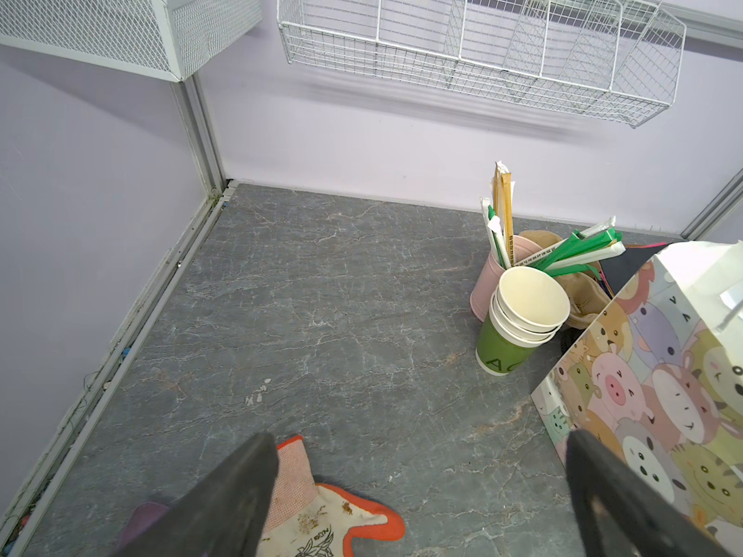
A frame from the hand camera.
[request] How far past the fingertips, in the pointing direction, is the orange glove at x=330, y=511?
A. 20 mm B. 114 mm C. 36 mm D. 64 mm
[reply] B
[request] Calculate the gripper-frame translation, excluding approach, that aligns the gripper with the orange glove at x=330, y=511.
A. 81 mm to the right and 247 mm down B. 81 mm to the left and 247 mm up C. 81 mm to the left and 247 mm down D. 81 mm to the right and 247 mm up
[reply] C
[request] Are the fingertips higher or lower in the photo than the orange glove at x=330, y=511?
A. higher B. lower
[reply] A
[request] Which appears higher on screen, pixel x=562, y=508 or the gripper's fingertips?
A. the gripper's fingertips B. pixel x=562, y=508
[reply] A
